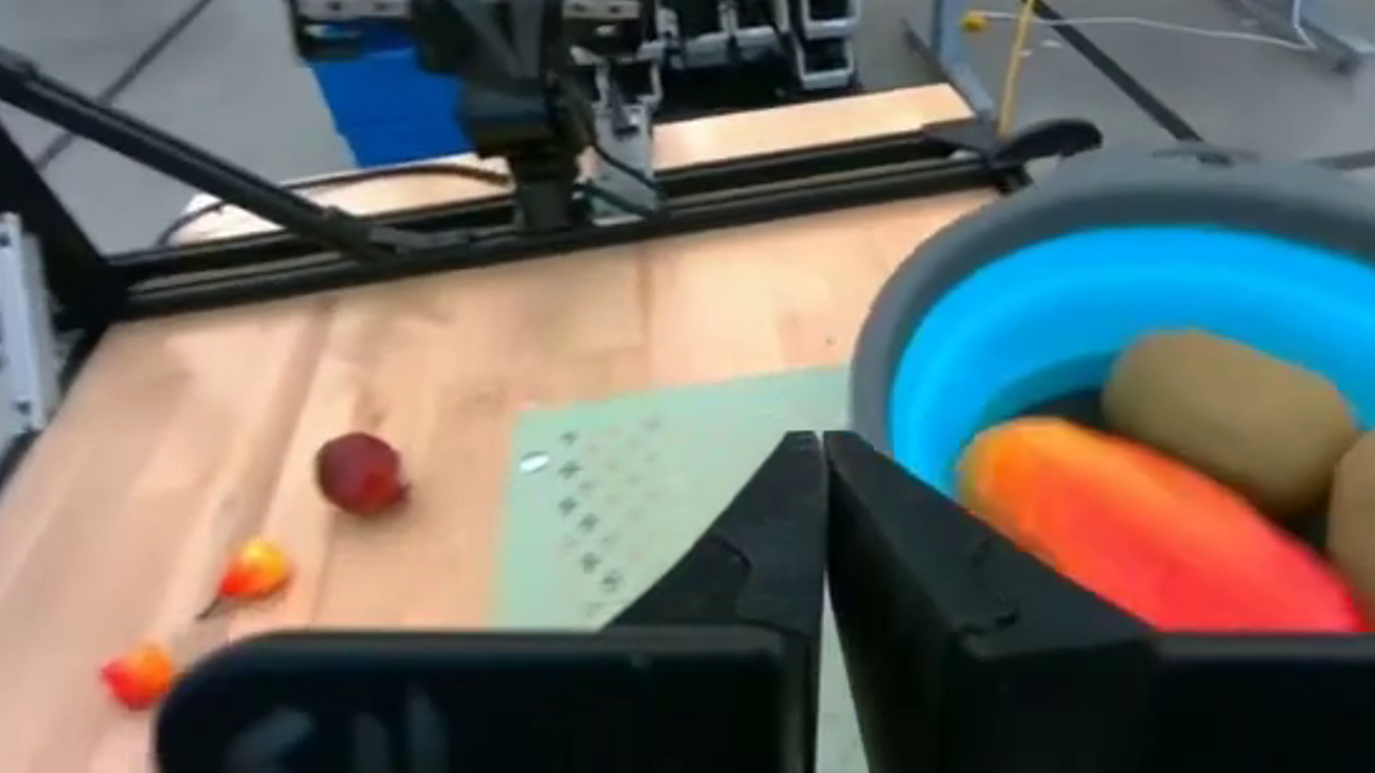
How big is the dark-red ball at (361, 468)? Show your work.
Physical size ≈ 4.6 cm
Opposite edges: (361, 434), (361, 514)
Apparent size = 514 − 434 = 80 px
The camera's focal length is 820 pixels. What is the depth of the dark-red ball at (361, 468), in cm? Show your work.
Distance from the camera = focal length × physical size ÷ apparent size = 820 × 4.6 ÷ 80 = 47.1 cm
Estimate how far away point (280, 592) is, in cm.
44.6
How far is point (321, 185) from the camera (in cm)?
75.9
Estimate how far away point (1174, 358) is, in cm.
24.6
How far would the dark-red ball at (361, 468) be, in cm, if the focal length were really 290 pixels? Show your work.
Distance from the camera = focal length × physical size ÷ apparent size = 290 × 4.6 ÷ 80 = 16.7 cm
